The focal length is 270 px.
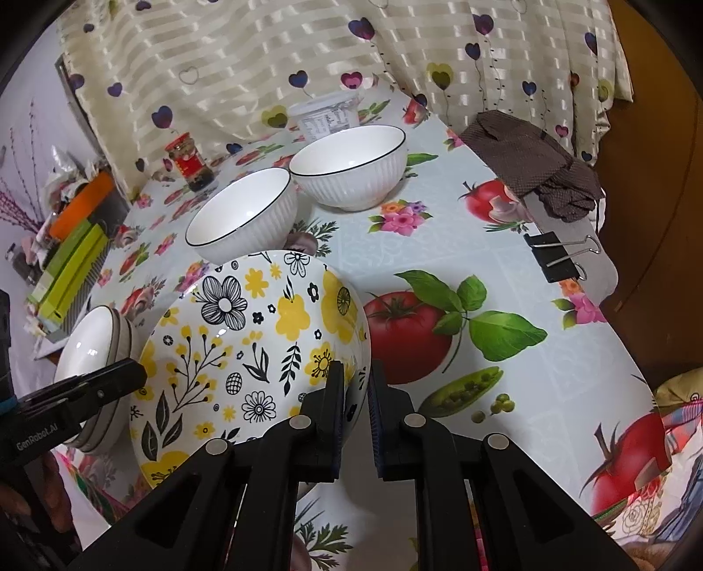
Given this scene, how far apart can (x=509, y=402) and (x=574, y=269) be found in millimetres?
121

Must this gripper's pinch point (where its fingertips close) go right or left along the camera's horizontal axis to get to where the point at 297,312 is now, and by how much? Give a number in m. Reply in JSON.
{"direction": "left", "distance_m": 0.037}

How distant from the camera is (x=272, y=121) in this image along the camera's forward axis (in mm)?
548

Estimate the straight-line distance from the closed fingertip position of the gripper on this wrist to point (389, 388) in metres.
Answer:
0.04

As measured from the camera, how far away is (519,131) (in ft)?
1.54

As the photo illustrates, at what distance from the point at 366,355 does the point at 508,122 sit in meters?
0.69

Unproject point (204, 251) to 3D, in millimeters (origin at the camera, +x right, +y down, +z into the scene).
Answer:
(-123, -40, 202)

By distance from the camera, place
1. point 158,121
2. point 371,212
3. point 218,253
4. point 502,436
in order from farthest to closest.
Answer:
point 158,121 → point 371,212 → point 218,253 → point 502,436

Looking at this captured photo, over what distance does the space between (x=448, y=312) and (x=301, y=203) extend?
0.733 ft

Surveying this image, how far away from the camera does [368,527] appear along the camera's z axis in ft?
0.34

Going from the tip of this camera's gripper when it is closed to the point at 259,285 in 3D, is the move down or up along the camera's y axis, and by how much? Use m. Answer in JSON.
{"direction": "up", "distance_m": 0.046}

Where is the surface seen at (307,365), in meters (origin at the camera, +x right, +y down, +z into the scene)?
(-0.027, 0.041, 0.164)

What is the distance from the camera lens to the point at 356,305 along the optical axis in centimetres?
13.4

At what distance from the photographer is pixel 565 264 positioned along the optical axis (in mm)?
160

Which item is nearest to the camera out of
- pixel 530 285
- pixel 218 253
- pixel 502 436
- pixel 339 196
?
pixel 502 436

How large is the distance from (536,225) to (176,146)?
0.62 metres

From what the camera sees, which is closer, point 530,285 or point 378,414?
point 378,414

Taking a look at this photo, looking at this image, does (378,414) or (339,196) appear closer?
(378,414)

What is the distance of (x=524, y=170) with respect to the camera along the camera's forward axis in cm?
43.9

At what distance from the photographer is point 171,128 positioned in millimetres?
479

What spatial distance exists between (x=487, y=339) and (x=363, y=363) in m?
0.09

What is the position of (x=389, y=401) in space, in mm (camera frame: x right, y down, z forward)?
(13, 35, 88)

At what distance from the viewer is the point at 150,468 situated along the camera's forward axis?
0.373 ft

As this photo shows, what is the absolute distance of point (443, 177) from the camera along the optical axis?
0.26 meters

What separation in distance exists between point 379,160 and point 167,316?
0.21 metres

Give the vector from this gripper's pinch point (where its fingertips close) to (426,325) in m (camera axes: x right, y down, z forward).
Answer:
(0.048, -0.019, 0.041)

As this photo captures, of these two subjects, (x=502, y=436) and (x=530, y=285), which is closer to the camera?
(x=502, y=436)
